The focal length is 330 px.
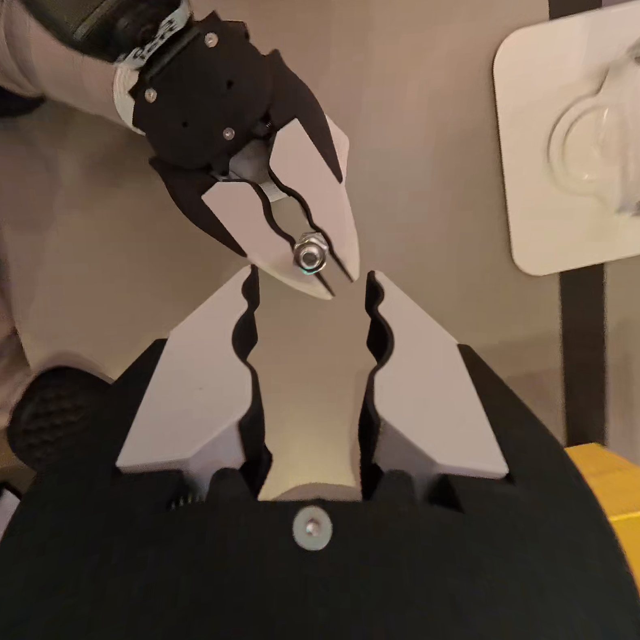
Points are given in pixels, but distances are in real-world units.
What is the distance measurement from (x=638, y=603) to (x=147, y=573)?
0.069 m

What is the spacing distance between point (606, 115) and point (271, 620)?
43.5 centimetres

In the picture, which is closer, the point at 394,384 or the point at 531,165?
the point at 394,384

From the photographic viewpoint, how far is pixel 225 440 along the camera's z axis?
0.224 feet

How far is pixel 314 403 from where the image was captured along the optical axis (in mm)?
369

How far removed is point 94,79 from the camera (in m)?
0.208

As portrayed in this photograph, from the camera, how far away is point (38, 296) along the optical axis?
0.330 m

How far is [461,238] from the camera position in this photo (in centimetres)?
33.2

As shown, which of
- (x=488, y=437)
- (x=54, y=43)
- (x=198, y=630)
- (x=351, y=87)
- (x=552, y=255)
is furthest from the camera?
(x=552, y=255)

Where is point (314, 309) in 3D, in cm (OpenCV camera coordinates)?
(-0.5, -1.2, 34.4)

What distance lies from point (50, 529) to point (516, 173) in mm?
394

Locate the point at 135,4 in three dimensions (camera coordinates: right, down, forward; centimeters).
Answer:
(-5.7, -9.7, 9.4)

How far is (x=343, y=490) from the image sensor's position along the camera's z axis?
0.395 m

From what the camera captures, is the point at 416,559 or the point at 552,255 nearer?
the point at 416,559

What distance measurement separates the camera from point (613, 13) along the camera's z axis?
286 mm

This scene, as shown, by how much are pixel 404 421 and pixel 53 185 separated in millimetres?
395

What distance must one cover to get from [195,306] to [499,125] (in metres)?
0.348

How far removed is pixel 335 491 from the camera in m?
0.395

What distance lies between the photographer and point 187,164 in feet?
0.545

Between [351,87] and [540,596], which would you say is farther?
[351,87]

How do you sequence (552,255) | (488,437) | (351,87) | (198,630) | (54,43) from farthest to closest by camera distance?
(552,255) → (351,87) → (54,43) → (488,437) → (198,630)

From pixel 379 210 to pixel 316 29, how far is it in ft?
0.560

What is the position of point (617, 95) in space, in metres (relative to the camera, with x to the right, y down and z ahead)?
(0.275, -0.208, 0.298)
